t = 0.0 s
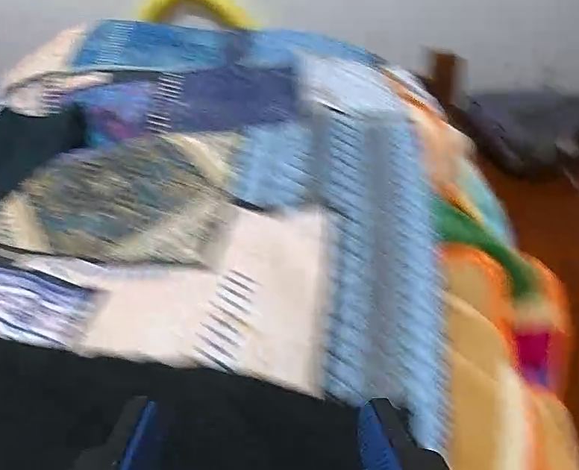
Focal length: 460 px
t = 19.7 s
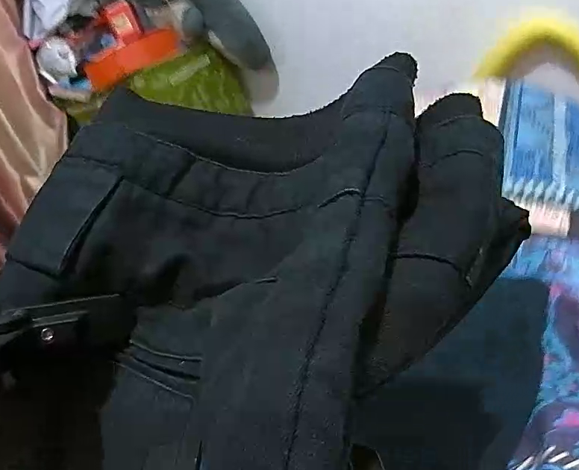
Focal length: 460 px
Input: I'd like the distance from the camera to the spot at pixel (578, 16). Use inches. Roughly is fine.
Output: 36 in
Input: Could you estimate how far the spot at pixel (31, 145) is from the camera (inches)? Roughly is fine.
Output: 57 in
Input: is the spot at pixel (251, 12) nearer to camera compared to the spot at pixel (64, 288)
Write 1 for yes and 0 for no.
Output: 0
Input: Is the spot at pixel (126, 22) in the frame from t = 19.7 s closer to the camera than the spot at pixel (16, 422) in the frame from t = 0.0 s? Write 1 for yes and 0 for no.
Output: 0
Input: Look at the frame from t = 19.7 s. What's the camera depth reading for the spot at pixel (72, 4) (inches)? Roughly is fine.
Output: 59 in
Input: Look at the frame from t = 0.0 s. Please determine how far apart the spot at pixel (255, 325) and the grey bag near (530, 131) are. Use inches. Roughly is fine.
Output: 53 in
